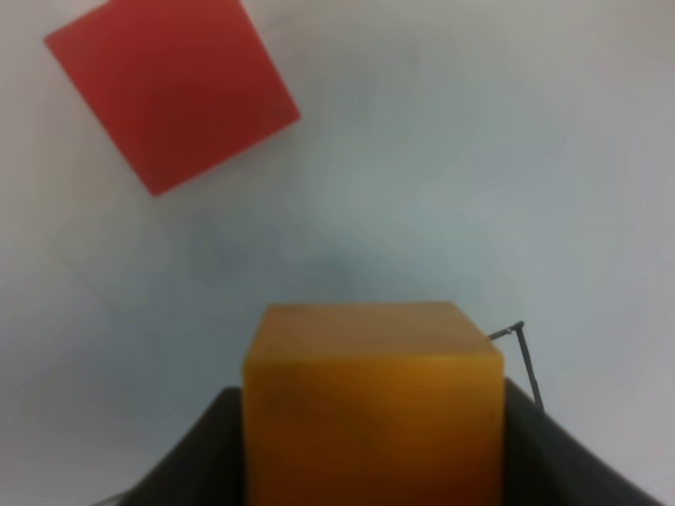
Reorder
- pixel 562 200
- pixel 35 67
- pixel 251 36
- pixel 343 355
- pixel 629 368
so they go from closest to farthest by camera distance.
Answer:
pixel 343 355 < pixel 251 36 < pixel 35 67 < pixel 562 200 < pixel 629 368

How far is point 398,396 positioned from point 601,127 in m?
0.155

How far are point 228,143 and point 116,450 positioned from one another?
13.3cm

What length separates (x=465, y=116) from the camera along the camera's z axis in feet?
0.667

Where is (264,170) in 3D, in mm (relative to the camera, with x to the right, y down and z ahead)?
(-22, -27, 196)

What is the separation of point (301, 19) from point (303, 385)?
0.119 metres

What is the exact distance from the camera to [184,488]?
8.3cm

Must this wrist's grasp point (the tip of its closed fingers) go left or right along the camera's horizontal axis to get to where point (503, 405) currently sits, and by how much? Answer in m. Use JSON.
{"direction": "right", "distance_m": 0.022}

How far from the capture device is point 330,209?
0.206 metres

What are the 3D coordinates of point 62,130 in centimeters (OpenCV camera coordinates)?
(-7.6, -3.5, 17.8)

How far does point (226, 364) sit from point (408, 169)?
9.2cm

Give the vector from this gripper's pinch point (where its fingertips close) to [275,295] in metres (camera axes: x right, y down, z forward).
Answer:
(-0.025, -0.018, 0.095)

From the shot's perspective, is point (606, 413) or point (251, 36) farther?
point (606, 413)

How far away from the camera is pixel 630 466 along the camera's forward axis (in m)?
0.288

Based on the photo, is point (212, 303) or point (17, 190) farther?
point (212, 303)

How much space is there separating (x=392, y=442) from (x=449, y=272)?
0.132m

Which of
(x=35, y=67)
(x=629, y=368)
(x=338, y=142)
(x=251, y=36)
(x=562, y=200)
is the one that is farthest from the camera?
(x=629, y=368)

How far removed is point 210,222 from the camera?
0.653 ft

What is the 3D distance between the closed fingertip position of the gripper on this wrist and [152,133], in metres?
0.079

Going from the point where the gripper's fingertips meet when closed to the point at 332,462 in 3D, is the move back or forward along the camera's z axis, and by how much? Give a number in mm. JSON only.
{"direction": "back", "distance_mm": 20}

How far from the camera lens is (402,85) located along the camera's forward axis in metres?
0.195

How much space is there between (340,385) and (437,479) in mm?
22

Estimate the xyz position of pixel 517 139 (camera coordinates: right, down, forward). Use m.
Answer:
(0.060, -0.039, 0.211)

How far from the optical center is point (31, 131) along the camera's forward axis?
6.94 inches

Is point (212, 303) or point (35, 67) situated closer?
point (35, 67)

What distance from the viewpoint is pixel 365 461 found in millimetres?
100

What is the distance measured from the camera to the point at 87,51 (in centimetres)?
13.5
